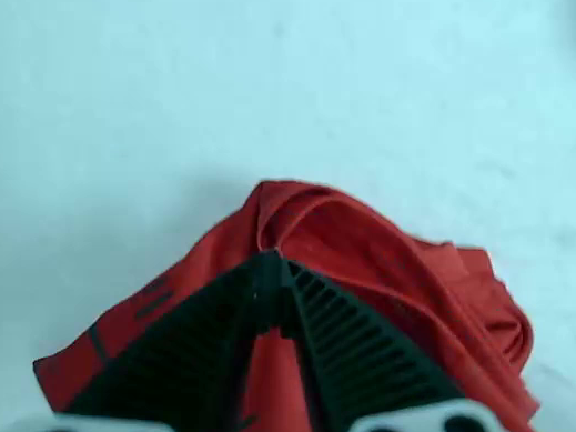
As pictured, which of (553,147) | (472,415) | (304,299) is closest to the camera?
(472,415)

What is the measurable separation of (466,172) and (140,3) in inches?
6.13

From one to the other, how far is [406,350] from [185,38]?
0.169 meters

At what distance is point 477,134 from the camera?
203 mm

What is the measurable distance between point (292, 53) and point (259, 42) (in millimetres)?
15

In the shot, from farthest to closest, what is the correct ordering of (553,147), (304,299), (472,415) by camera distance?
(553,147)
(304,299)
(472,415)

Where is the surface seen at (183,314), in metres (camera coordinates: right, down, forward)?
(-0.022, 0.021, 0.108)

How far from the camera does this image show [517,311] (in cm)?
19.7

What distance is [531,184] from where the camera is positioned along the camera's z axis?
0.660ft

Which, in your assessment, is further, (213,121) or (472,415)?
(213,121)

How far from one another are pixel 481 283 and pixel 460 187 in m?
0.040

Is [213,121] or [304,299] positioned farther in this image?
[213,121]

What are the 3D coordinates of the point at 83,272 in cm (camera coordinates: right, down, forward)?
(-8.6, 2.4, 21.7)

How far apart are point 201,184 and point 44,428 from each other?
0.144 m

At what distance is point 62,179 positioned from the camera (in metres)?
0.218

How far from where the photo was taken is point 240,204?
0.212 meters

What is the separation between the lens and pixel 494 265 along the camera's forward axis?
20.3 centimetres

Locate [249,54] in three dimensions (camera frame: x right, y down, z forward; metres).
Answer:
(-0.017, -0.069, 0.212)

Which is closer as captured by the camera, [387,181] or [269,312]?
[269,312]

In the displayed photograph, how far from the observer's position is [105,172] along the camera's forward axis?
0.709 feet

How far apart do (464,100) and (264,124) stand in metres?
0.084

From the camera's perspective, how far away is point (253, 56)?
0.212m

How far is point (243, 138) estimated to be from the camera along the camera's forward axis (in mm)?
212
